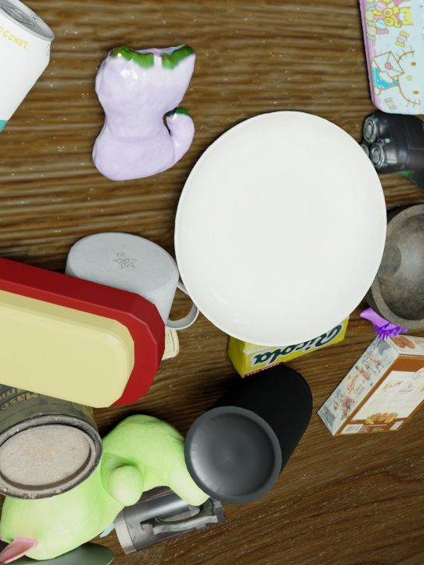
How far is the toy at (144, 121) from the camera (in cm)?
47.1
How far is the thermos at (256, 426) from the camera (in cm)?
70.3
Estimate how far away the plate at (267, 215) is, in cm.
57.0
